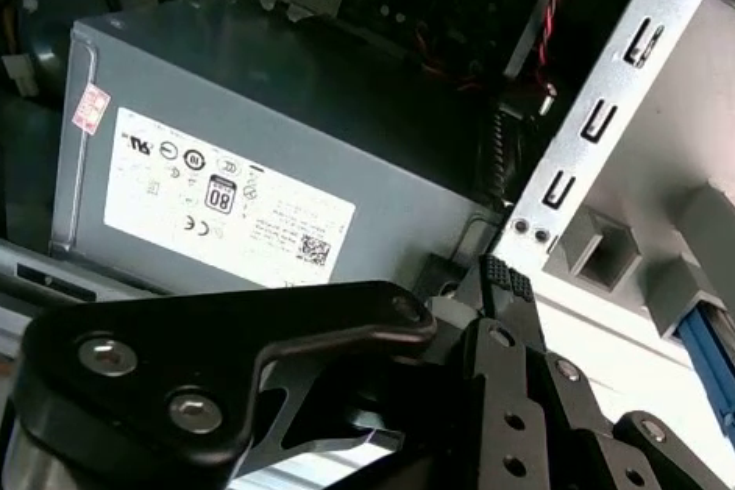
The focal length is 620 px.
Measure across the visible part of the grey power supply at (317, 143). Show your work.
Physical size ≈ 14.5 cm
Edge pixels: (61, 143), (476, 143)
Size in the image = 476 - 61 = 415 px
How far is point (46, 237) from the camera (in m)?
0.229
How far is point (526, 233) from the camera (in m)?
0.189
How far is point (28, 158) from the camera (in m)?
0.286
